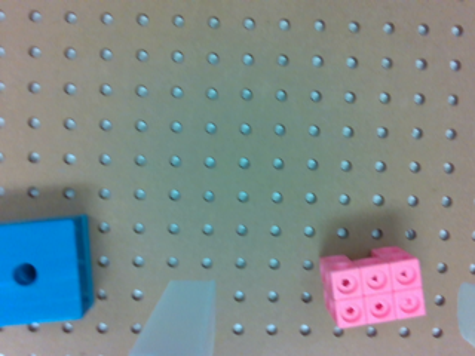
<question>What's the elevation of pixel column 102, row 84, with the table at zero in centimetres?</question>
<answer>0.0</answer>
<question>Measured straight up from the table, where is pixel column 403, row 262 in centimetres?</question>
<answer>3.9</answer>
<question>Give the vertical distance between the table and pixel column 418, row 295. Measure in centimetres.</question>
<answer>3.9</answer>
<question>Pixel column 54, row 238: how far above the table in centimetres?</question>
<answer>2.8</answer>
